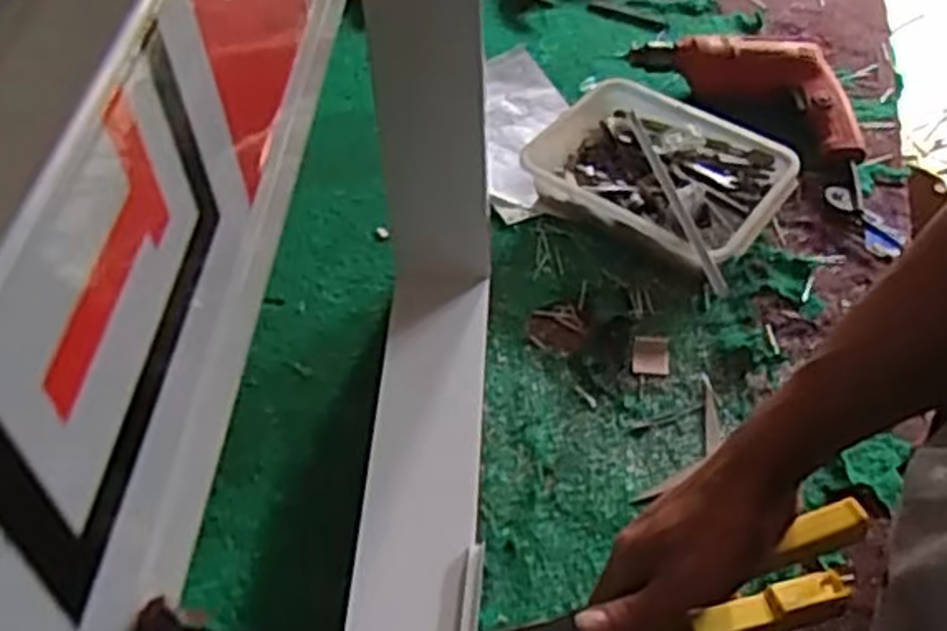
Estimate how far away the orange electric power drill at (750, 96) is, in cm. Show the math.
Edge pixels: (633, 48), (860, 205)
Physical span ≈ 28.7 cm
Span in the image = √((860 − 633)² + (205 − 48)²) = 276 px
Focal length ≈ 980 px
Distance from the camera = focal length × physical span ÷ span in the image = 980 × 28.7 ÷ 276 = 101.9 cm
